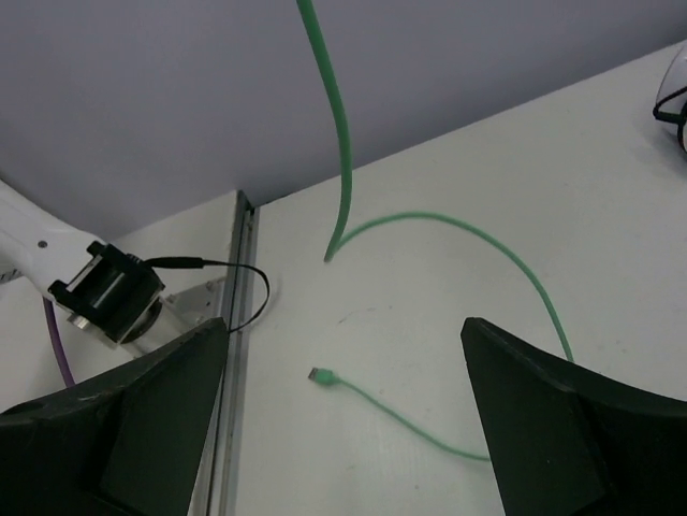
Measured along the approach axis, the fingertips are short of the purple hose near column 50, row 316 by 5.6 inches.
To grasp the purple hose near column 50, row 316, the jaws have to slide left.
